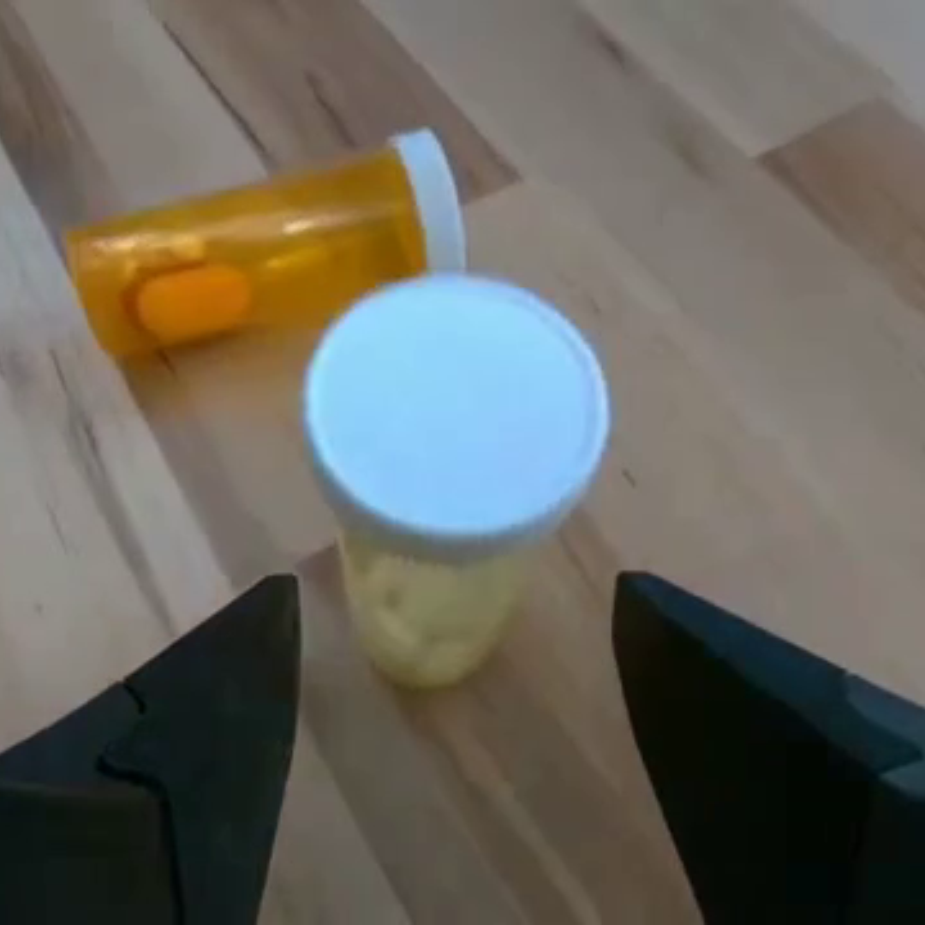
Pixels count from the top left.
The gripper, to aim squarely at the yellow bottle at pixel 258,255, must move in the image up.
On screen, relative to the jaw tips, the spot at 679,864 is lower.
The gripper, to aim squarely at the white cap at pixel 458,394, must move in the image up.
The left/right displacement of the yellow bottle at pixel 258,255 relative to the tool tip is 33 mm left.
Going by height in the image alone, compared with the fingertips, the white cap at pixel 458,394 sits higher.
